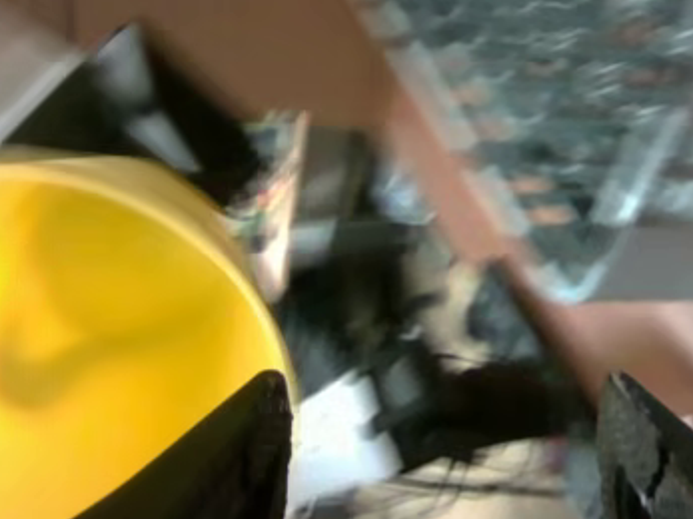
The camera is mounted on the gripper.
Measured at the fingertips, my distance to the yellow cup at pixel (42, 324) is 84 millimeters.
